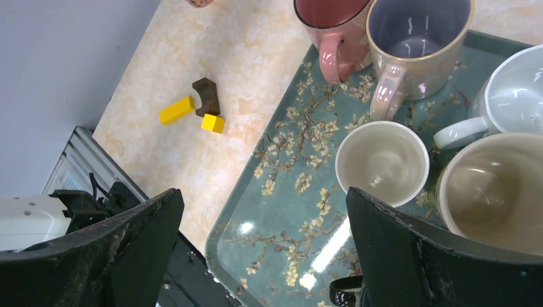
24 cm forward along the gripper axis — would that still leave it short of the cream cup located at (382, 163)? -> no
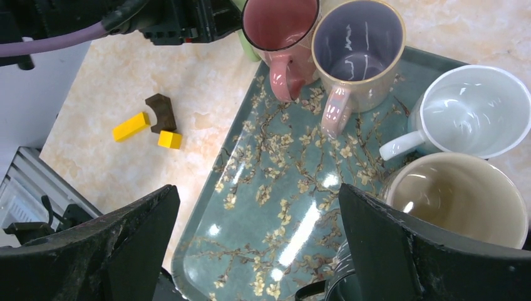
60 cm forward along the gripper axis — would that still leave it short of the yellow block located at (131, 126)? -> no
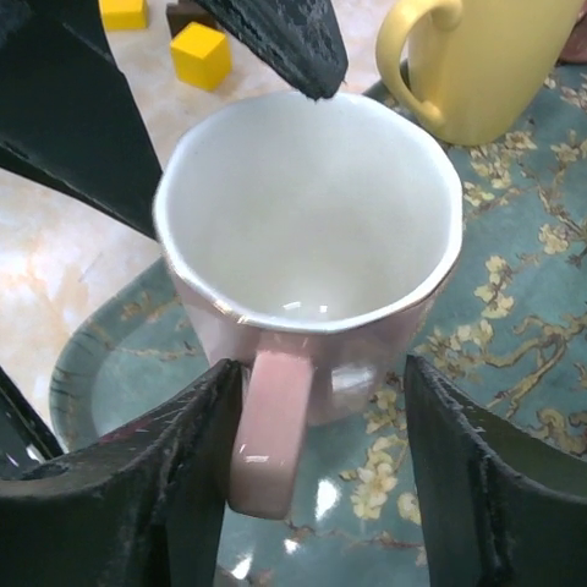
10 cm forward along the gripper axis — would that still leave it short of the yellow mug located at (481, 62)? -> yes
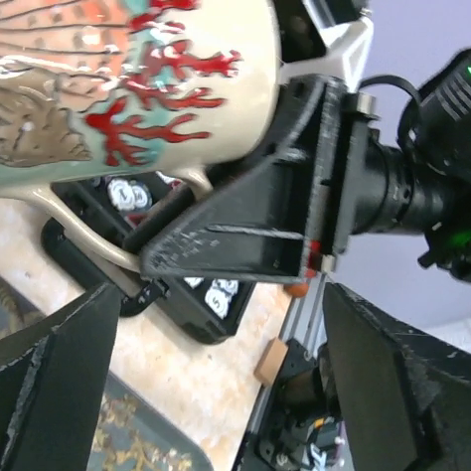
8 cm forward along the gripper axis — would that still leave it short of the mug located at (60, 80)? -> no
